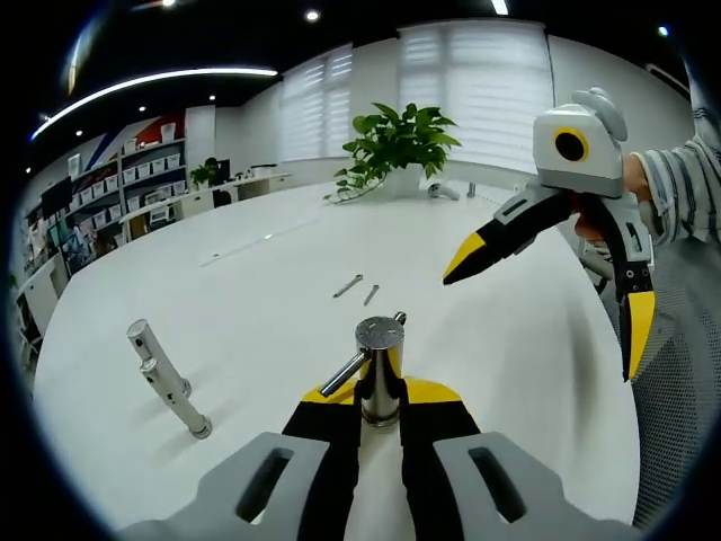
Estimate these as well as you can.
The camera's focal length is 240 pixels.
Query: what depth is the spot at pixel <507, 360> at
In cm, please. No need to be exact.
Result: Close to 17 centimetres.
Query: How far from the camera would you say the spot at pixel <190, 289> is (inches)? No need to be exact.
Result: 10 inches, roughly.
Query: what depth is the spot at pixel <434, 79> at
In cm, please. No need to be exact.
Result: 187 centimetres.
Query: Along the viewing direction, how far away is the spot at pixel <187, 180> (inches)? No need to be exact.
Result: It's 128 inches away.
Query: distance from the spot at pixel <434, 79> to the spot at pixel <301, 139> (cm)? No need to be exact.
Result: Around 220 centimetres, point to point.
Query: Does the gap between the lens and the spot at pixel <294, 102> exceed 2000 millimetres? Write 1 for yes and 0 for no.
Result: 1
